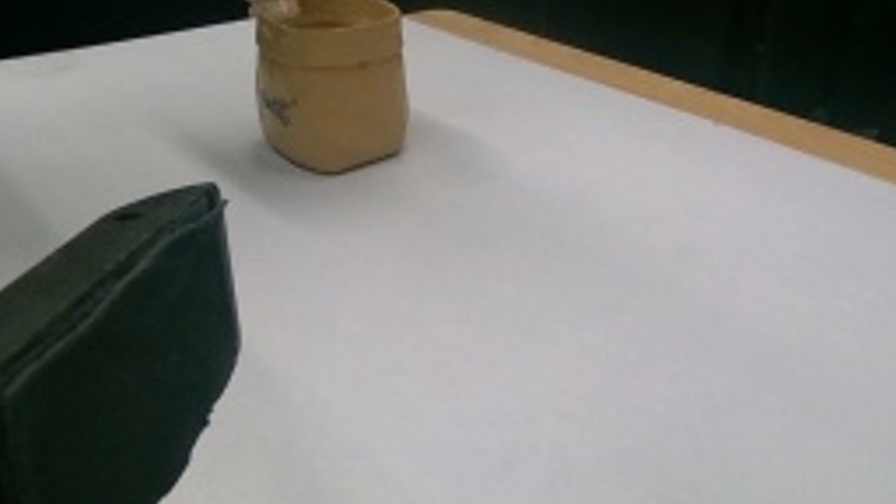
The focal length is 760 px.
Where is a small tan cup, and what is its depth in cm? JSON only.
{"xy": [330, 71], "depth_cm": 37.0}
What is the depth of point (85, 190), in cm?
36.5
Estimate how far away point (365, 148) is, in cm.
39.4
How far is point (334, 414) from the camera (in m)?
0.240
